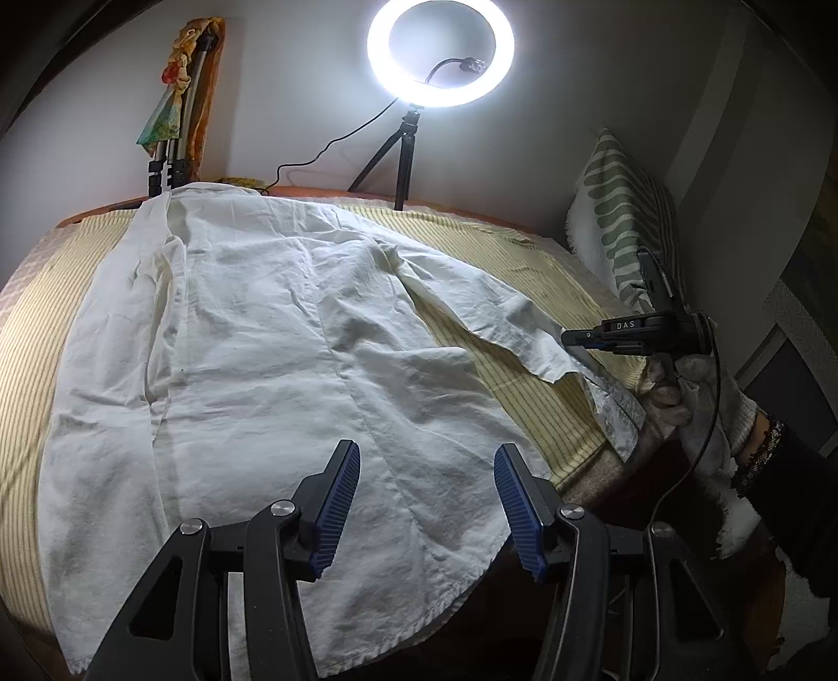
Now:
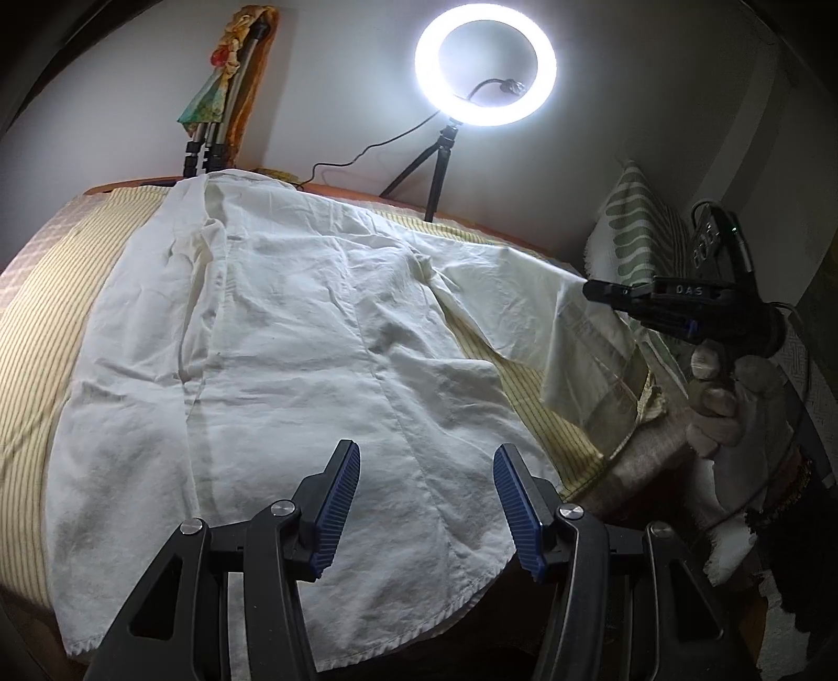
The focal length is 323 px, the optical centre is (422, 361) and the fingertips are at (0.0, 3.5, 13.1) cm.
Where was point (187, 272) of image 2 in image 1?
[151, 292]
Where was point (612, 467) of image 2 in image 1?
[607, 445]
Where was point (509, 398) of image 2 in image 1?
[487, 384]
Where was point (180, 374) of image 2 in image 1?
[146, 396]
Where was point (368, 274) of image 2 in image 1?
[331, 271]
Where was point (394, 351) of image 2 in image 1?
[360, 347]
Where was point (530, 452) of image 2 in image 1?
[515, 441]
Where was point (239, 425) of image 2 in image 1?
[205, 440]
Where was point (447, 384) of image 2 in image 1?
[416, 376]
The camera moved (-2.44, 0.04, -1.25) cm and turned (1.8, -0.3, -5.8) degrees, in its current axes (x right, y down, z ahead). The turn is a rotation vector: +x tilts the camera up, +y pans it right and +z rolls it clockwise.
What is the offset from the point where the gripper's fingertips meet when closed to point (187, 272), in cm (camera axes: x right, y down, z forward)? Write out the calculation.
Same point in image 1: (151, 292)
Lens distortion: too large to triangulate
Estimated depth ≈ 22.1 cm
Right of the camera ≈ -20.7 cm
Down from the camera ≈ -7.9 cm
Offset = (right, down, depth) − fingertips = (-20.7, -7.9, 22.1) − (0.0, 3.5, 13.1) = (-20.7, -11.4, 9.0) cm
Would the fingertips close on that exact spot? no
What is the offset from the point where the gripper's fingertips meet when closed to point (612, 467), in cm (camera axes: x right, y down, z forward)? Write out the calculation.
Same point in image 1: (607, 445)
Lens distortion: too large to triangulate
Estimated depth ≈ 28.8 cm
Right of the camera ≈ 20.2 cm
Down from the camera ≈ 11.2 cm
Offset = (right, down, depth) − fingertips = (20.2, 11.2, 28.8) − (0.0, 3.5, 13.1) = (20.2, 7.7, 15.7) cm
Would the fingertips close on that exact spot? no
